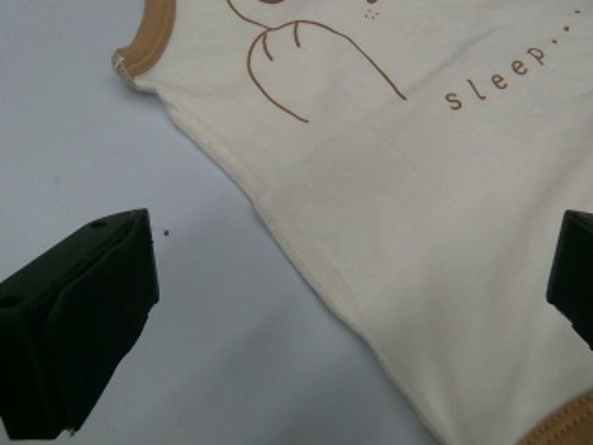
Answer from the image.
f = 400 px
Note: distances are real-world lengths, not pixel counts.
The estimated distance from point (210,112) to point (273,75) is 1.3 in.
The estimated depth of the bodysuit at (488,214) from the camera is 5.9 in.
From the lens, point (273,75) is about 7.0 in away.
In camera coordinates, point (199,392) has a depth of 4.7 in.
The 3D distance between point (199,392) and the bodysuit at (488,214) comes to 4.7 in.
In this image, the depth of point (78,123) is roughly 6.5 in.
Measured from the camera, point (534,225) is 5.8 in away.
